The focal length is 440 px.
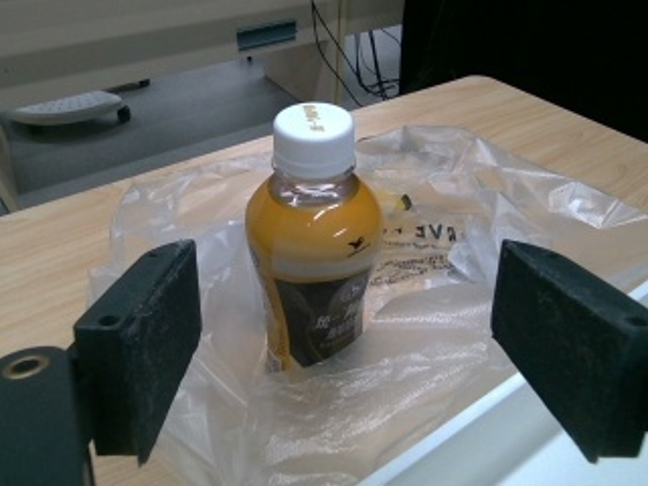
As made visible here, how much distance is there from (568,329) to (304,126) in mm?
107

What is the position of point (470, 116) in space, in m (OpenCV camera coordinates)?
(0.171, -0.149, 0.524)

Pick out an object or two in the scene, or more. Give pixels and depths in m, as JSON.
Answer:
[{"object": "bottle", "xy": [316, 237], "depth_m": 0.166}, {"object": "crinkled plastic bag", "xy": [436, 304], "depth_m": 0.179}]

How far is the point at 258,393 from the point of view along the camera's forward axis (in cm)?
17.3

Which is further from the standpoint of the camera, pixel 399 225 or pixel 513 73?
pixel 513 73

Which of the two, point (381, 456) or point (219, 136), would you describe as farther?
point (219, 136)

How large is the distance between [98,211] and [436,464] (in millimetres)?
341

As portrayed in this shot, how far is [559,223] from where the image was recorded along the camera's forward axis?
0.29m

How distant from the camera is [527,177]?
30.2cm

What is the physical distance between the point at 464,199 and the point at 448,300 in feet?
0.55

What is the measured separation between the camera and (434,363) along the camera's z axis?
0.17m

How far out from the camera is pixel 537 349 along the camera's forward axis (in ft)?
0.29

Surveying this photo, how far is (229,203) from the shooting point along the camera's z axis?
0.969 ft

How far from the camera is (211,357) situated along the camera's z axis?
0.639 ft

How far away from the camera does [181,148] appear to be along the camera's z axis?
1604 millimetres

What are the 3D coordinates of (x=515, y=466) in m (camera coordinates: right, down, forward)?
(0.098, 0.115, 0.230)

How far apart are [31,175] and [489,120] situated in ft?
5.04
